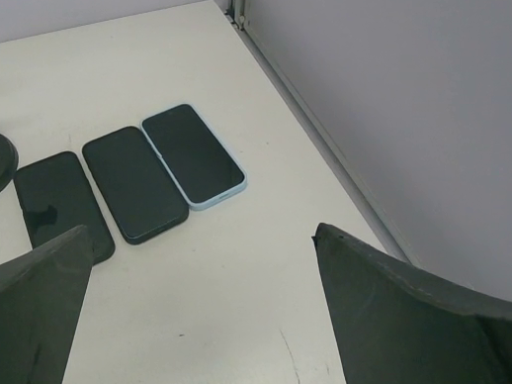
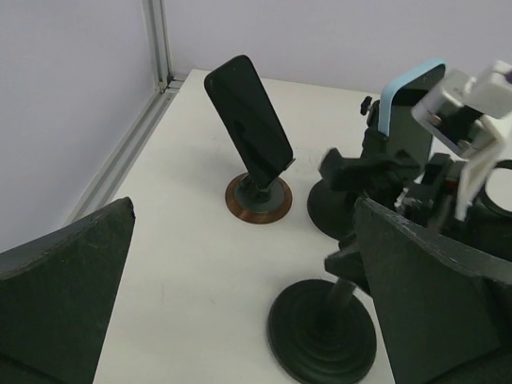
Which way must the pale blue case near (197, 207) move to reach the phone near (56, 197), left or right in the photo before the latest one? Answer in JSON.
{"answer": "left"}

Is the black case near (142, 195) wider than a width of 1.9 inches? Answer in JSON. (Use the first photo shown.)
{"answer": true}

